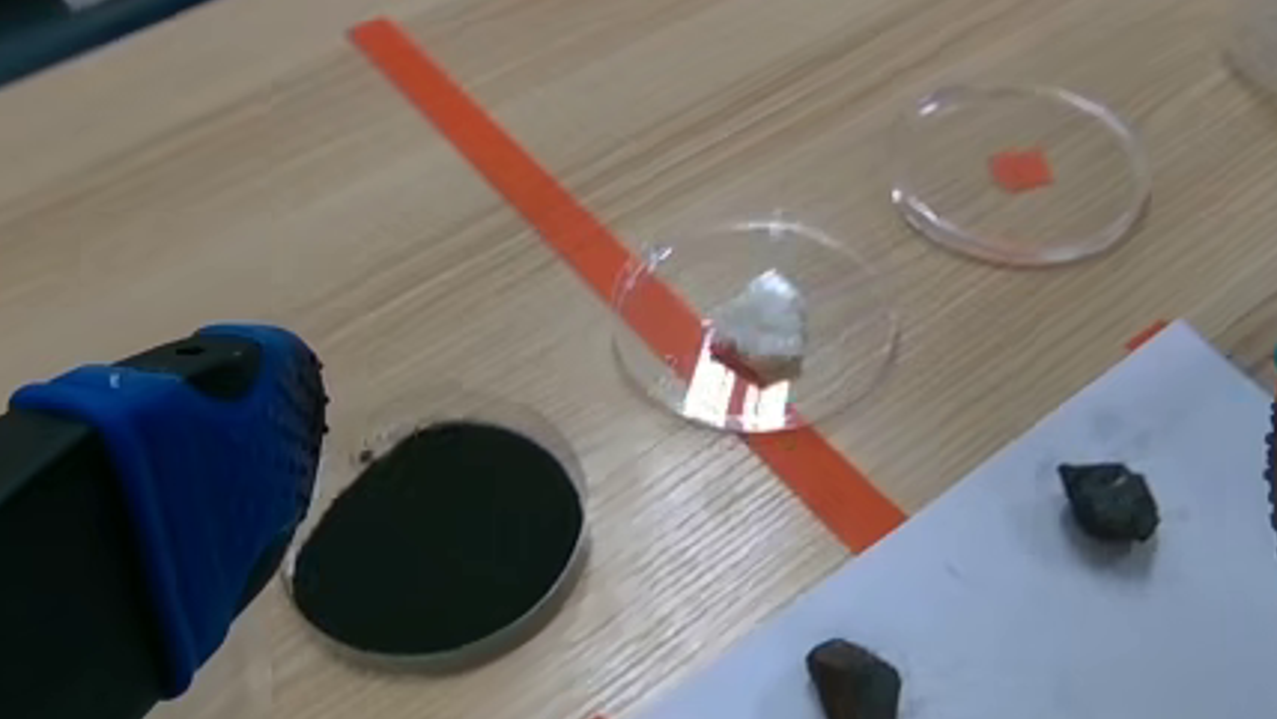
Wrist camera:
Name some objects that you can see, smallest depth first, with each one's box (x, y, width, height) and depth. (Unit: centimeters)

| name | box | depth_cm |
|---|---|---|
| dark rock | [1059, 462, 102, 81] | 31.3 |
| petri dish with black powder | [283, 397, 302, 274] | 33.2 |
| orange tape strip | [349, 18, 555, 534] | 34.6 |
| clear petri dish | [615, 218, 283, 218] | 38.9 |
| clear petri dish | [892, 84, 257, 182] | 42.0 |
| orange tape strip | [988, 146, 65, 48] | 42.0 |

